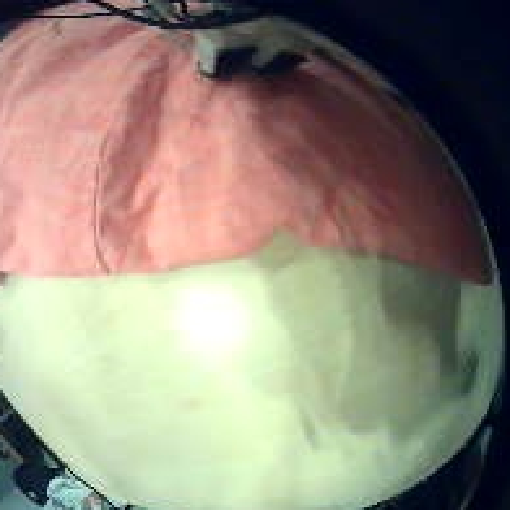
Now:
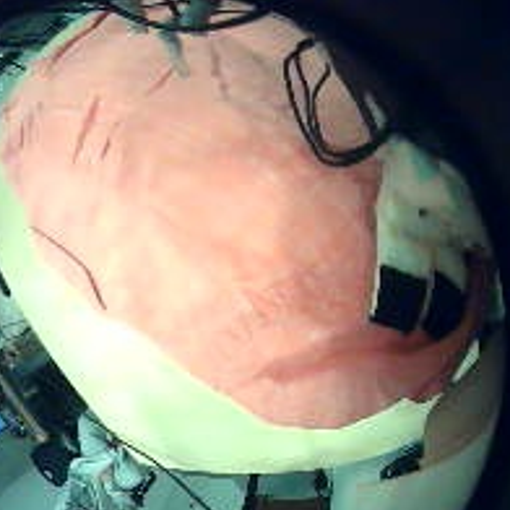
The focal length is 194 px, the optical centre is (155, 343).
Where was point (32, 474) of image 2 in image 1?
[14, 495]
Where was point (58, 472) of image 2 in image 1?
[41, 492]
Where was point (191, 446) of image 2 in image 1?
[130, 491]
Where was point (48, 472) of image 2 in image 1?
[31, 492]
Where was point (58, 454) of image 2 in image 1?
[39, 474]
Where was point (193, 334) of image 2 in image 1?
[88, 396]
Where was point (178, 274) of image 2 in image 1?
[56, 332]
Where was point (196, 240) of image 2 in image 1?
[60, 294]
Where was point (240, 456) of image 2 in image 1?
[178, 507]
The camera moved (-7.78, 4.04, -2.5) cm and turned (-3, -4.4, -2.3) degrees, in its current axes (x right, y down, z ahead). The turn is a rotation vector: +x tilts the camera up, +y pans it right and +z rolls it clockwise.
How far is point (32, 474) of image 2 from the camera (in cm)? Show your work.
Match in image 1: (14, 495)
Lens distortion: too large to triangulate
Depth by eye ≈ 168.3 cm
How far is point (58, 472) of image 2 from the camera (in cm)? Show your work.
Match in image 1: (41, 492)
Lens distortion: too large to triangulate
Depth by eye ≈ 134.4 cm
